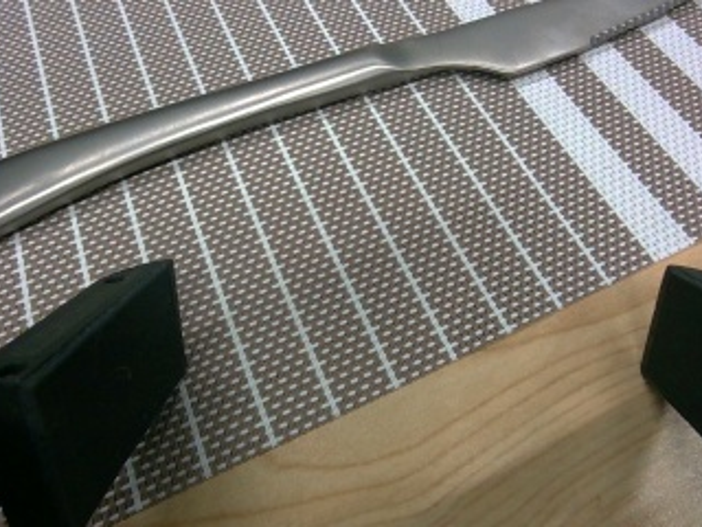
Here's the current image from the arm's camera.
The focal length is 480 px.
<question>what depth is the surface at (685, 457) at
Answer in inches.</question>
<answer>3.4in</answer>
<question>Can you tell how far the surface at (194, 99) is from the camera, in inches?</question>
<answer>4.7in</answer>
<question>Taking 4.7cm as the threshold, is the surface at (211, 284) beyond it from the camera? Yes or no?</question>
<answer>yes</answer>
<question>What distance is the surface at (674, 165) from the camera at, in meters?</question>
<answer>0.113m</answer>
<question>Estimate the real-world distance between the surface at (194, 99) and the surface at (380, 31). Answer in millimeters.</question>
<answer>57mm</answer>
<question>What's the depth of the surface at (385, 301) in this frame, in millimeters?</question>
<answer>101mm</answer>
